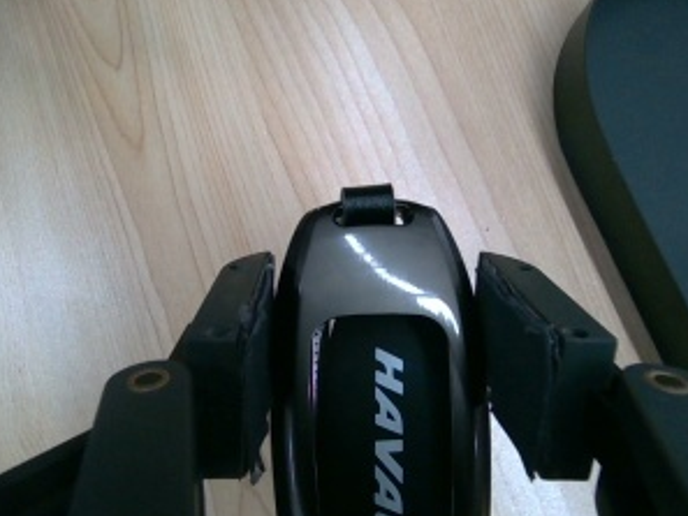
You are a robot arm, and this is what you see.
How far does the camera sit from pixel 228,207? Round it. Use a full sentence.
Pixel 228,207 sits 21 cm from the camera.
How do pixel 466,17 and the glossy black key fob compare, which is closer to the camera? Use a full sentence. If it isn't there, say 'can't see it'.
Checking pixel 466,17 against the glossy black key fob, the one with less depth is the glossy black key fob.
